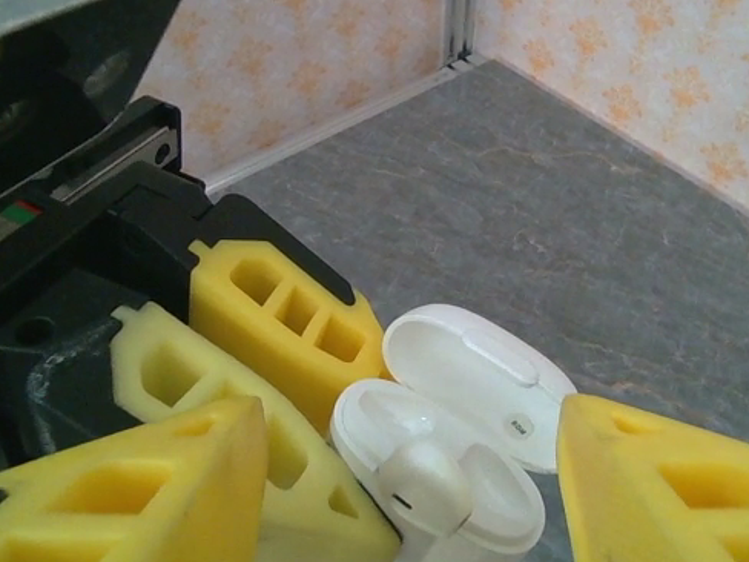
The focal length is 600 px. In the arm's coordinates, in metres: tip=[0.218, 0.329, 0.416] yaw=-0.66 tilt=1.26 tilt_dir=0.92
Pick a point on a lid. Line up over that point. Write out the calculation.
Lid: pixel (455, 357)
Going straight down, the gripper lands at: (414, 458)
Offset right in the image ≈ 0.010 m
Offset up in the image ≈ 0.025 m
Image right, in the arm's axes = (cos(yaw), sin(yaw)) = (cos(-0.66), sin(-0.66)) = (0.790, -0.613)
Image up, in the arm's axes = (-sin(yaw), cos(yaw)) = (0.613, 0.790)
Move = offset right * image right + offset up * image up = 0.010 * (0.790, -0.613) + 0.025 * (0.613, 0.790) = (0.023, 0.014) m
New position = tip + move = (0.218, 0.329) + (0.023, 0.014) = (0.241, 0.343) m
Distance to move = sqrt(0.023^2 + 0.014^2) = 0.027 m
Lined up to begin with (within 0.02 m)? 0.027 >= 0.02, so no
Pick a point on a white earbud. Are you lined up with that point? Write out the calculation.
White earbud: pixel (424, 482)
Going straight down, the gripper lands at: (414, 458)
Offset right in the image ≈ 0.002 m
Offset up in the image ≈ -0.003 m
Image right, in the arm's axes = (cos(yaw), sin(yaw)) = (cos(-0.66), sin(-0.66)) = (0.790, -0.613)
Image up, in the arm's axes = (-sin(yaw), cos(yaw)) = (0.613, 0.790)
Move = offset right * image right + offset up * image up = 0.002 * (0.790, -0.613) + (-0.003) * (0.613, 0.790) = (0.000, -0.004) m
New position = tip + move = (0.218, 0.329) + (0.000, -0.004) = (0.218, 0.325) m
Distance to move = sqrt(0.000^2 + (-0.004)^2) = 0.004 m
Lined up (within 0.02 m)? 0.004 < 0.02, so yes
